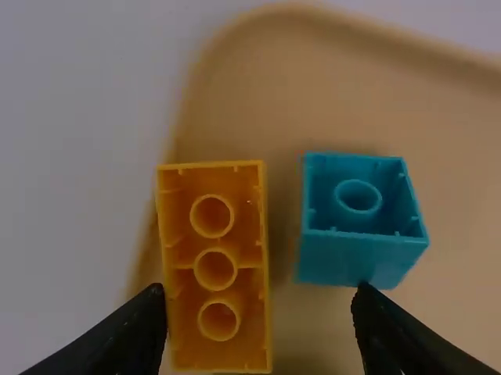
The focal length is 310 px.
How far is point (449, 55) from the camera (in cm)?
9.9
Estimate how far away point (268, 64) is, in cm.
10.7
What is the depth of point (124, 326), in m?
0.066
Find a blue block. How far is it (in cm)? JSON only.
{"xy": [376, 253], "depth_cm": 8.1}
